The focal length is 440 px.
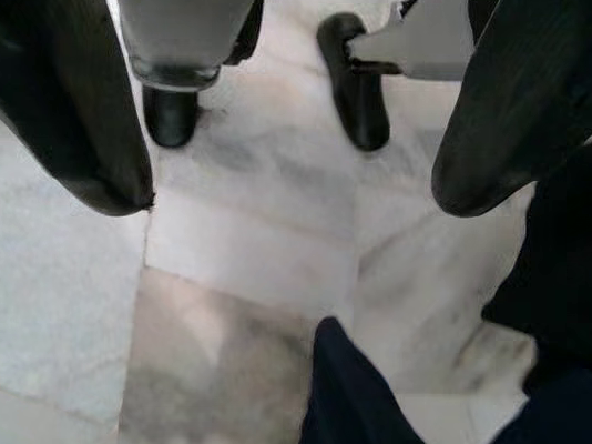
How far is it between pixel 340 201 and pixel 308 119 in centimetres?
12.0

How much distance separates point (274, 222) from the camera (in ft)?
1.946

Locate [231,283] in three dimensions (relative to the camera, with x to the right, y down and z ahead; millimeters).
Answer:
(-86, 82, 579)

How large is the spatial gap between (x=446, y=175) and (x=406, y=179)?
21.87 inches

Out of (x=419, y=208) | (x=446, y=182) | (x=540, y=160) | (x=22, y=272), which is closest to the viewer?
(x=540, y=160)

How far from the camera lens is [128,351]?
551 millimetres

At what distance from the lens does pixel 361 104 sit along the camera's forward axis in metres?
0.597

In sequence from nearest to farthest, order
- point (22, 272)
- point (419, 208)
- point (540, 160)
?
1. point (540, 160)
2. point (22, 272)
3. point (419, 208)

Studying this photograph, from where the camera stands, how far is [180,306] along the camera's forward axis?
0.565m

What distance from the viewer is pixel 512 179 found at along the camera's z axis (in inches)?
3.28

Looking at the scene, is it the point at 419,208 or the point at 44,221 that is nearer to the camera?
the point at 44,221

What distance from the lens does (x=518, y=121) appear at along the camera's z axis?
7.1 cm

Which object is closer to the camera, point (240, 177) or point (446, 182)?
point (446, 182)

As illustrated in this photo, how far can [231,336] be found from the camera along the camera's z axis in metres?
0.580

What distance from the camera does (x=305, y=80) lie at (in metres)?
0.604

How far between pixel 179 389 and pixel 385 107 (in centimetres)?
47.6

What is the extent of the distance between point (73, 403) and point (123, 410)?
0.062 metres

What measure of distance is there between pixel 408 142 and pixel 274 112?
19.7 cm

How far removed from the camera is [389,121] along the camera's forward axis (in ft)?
2.066

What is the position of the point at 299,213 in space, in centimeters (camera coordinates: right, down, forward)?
(0.5, -1.0, 60.2)

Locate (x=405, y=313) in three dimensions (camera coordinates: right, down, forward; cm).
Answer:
(15.8, 13.4, 64.0)

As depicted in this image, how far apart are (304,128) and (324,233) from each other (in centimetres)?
14.6

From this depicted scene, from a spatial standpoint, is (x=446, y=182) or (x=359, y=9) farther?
(x=359, y=9)
